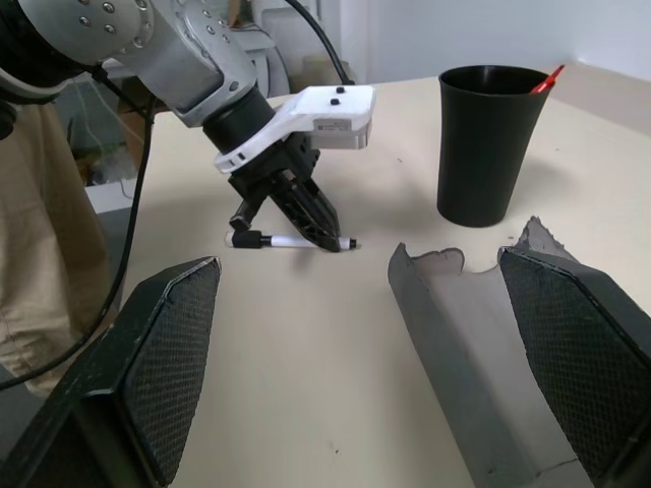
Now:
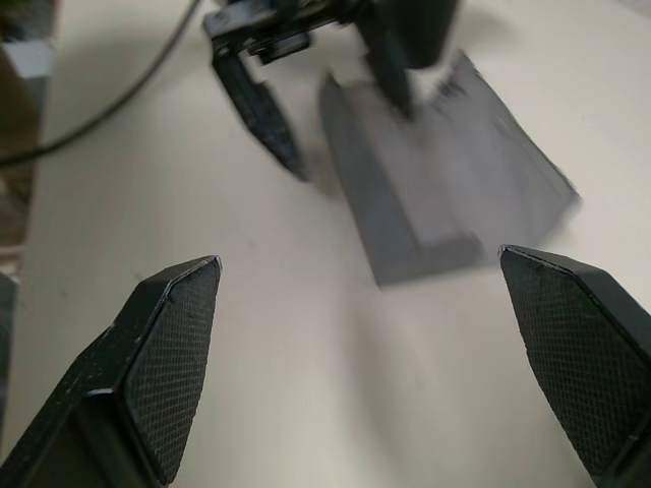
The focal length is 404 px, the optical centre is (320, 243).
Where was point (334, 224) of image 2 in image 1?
[426, 414]
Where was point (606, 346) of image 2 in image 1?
on the gripper
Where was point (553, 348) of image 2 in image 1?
on the gripper
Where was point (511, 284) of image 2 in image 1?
on the gripper
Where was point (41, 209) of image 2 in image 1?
hidden
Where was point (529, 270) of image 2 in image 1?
on the gripper
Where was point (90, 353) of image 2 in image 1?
on the gripper
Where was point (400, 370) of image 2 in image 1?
out of view
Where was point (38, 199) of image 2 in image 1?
hidden
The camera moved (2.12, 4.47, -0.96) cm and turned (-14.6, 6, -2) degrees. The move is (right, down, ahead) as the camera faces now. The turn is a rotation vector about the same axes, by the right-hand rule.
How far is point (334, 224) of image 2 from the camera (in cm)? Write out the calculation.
Match in image 1: (426, 414)
Lens distortion: small
Corrected for the turn = (426, 414) rotated by (14.6, -6, 2) degrees = (372, 303)
Shift in y = 303 - 224 = 79 px
Pixels from centre = 303 - 243 = 60 px
Depth = (focal length · move down - pixels from centre · move ahead) / shift = (404 · 4.47 - 60 · (-0.96)) / 79 = (1805.88 - (-57.6)) / 79 = 1863.48 / 79 = 23.6 cm
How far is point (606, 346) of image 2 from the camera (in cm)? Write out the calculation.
Match in image 1: it moves with the camera, so can't triangulate
Estimated depth ≈ 6.4 cm
